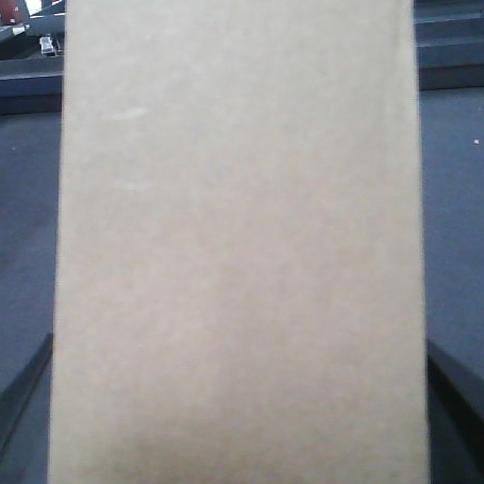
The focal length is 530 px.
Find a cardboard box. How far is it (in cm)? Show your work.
Pixel: (239, 252)
Endpoints: (59, 240), (422, 240)
Size in pixels = 422 - 59 = 363 px
Physical size: about 5.5 cm
Depth = focal length * physical size / size in pixels = 530 * 5.5 / 363 = 8.0 cm
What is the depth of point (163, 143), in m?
0.08
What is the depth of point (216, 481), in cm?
7.7
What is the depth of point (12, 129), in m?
1.07
